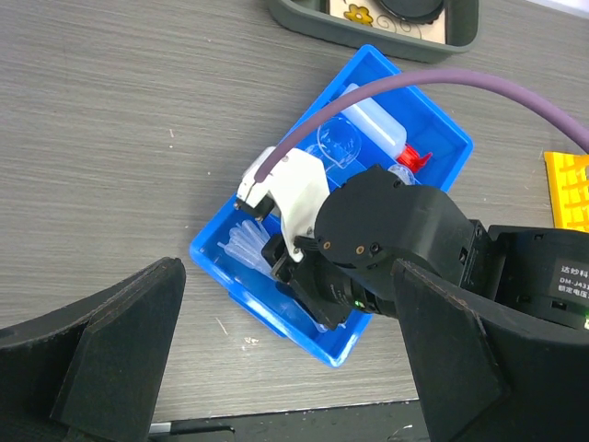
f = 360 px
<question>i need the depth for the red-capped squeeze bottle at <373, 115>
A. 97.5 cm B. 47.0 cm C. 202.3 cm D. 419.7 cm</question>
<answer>B.</answer>
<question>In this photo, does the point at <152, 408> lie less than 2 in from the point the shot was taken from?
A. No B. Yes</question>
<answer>A.</answer>
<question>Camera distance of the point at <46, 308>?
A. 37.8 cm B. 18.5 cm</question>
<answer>A.</answer>
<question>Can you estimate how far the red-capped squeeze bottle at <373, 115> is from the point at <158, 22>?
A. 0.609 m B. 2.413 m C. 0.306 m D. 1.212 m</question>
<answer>C.</answer>
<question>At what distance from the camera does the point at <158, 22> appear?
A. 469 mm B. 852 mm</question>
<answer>A.</answer>
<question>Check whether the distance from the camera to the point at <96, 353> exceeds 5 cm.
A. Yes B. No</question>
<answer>A.</answer>
